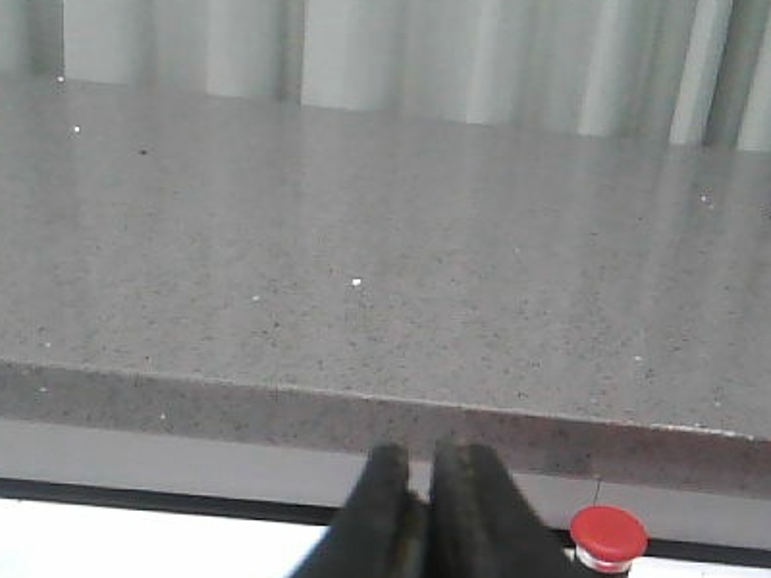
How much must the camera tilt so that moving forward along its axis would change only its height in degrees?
Around 65 degrees.
